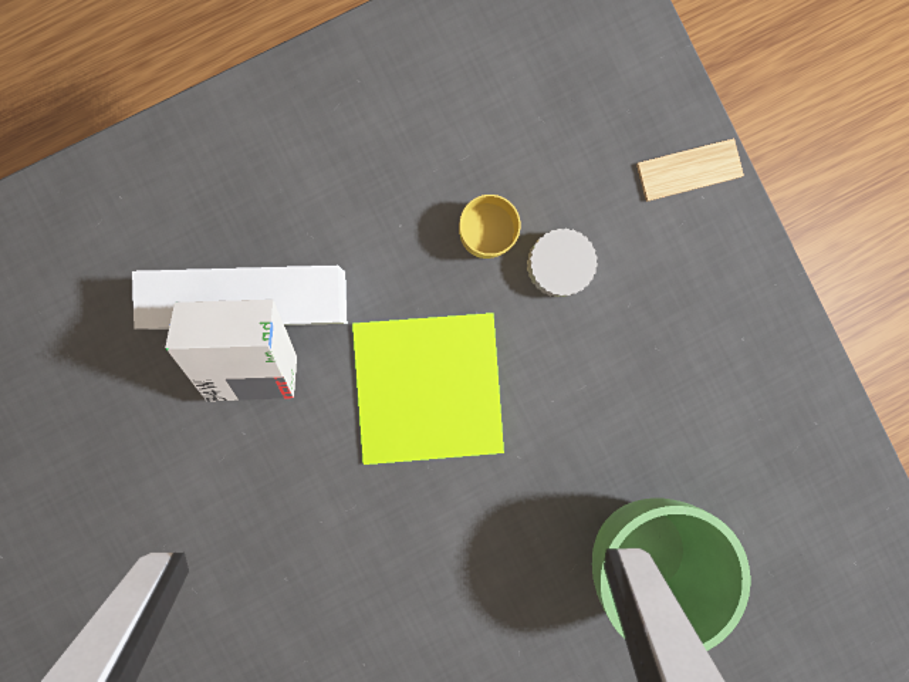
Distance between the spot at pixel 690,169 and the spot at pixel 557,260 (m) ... 0.117
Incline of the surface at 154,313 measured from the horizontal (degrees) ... 0
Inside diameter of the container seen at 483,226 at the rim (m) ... 0.038
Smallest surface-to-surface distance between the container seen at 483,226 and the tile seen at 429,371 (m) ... 0.037
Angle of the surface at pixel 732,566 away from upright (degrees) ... 3
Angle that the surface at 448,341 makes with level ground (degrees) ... 0
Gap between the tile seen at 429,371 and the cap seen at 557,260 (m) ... 0.034
